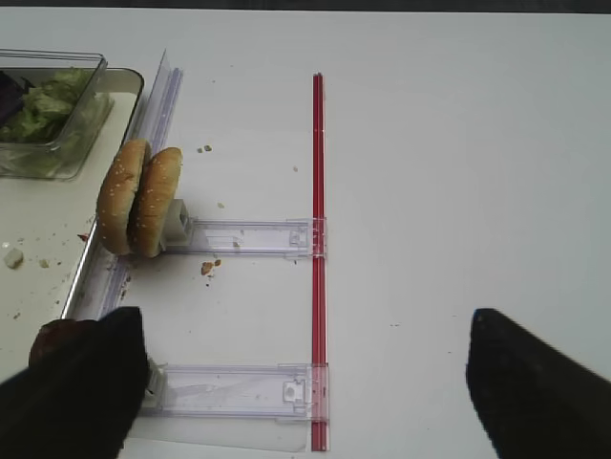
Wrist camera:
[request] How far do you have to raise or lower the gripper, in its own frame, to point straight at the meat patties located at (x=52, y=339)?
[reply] down by 101mm
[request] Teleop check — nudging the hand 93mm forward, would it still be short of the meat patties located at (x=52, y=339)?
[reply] yes
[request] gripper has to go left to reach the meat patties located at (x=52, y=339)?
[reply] yes
